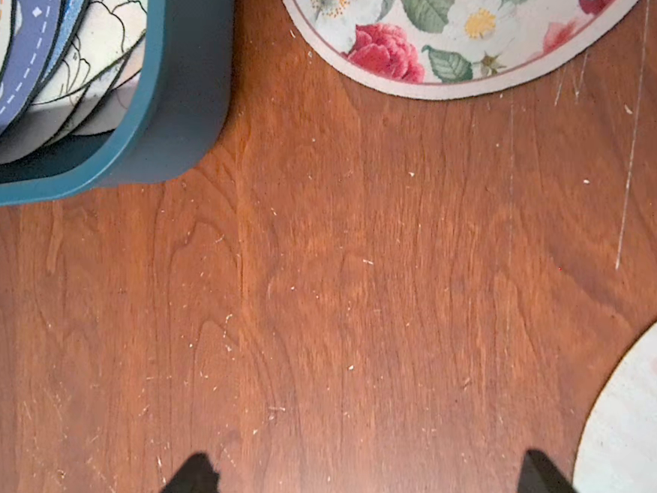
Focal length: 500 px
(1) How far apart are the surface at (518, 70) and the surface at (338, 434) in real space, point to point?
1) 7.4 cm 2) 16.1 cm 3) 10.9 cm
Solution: 2) 16.1 cm
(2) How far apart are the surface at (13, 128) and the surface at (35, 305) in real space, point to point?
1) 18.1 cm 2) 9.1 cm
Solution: 2) 9.1 cm
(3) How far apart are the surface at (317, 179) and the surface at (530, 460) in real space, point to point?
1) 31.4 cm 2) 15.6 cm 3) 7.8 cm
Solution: 2) 15.6 cm
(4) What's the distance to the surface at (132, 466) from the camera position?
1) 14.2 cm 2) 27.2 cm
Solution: 2) 27.2 cm
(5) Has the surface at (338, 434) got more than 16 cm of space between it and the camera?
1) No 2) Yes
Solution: 2) Yes
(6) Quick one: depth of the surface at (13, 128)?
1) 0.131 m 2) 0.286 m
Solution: 2) 0.286 m
